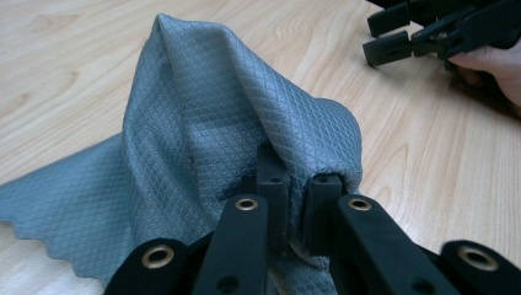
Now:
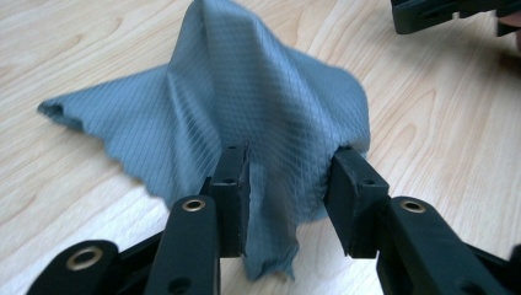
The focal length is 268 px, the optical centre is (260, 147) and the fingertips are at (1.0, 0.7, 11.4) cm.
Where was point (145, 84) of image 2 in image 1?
[96, 160]
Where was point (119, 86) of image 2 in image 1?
[66, 167]
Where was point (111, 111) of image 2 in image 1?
[53, 202]
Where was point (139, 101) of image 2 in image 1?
[89, 182]
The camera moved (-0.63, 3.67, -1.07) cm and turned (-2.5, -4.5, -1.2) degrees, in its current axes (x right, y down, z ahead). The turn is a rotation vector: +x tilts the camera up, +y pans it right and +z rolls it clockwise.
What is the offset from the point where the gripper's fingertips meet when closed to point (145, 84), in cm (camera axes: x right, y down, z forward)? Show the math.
In image 1: (96, 160)
Lens distortion: small
Without the rotation = (96, 160) rotated by (2.5, 4.5, 1.2) degrees = (124, 145)
Disparity in y = 145 - 84 = 61 px
Pixels from centre = 145 - 147 = -2 px
Depth = (focal length * move down - pixels from centre * move ahead) / disparity = (268 * 3.67 - (-2) * (-1.07)) / 61 = (983.56 - 2.14) / 61 = 981.42 / 61 = 16.1 cm
Right of the camera = (x - centre x) * depth / focal length = (145 - 260) * 16.1 / 268 = -6.9 cm
Down from the camera = (y - centre y) * depth / focal length = (84 - 147) * 16.1 / 268 = -3.8 cm
Offset = (right, down, depth) - fingertips = (-6.9, -3.8, 16.1) - (1.0, 0.7, 11.4) = (-7.9, -4.5, 4.7) cm
Is that point where the fingertips would close? no
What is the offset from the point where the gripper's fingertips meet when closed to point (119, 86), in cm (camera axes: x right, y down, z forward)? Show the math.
In image 1: (66, 167)
Lens distortion: small
Without the rotation = (66, 167) rotated by (2.5, 4.5, 1.2) degrees = (97, 151)
Disparity in y = 151 - 86 = 65 px
Pixels from centre = 151 - 147 = 4 px
Depth = (focal length * move down - pixels from centre * move ahead) / disparity = (268 * 3.67 - 4 * (-1.07)) / 65 = (983.56 - (-4.28)) / 65 = 987.84 / 65 = 15.2 cm
Right of the camera = (x - centre x) * depth / focal length = (119 - 260) * 15.2 / 268 = -8.0 cm
Down from the camera = (y - centre y) * depth / focal length = (86 - 147) * 15.2 / 268 = -3.5 cm
Offset = (right, down, depth) - fingertips = (-8.0, -3.5, 15.2) - (1.0, 0.7, 11.4) = (-9.0, -4.2, 3.8) cm
Is that point where the fingertips would close? no
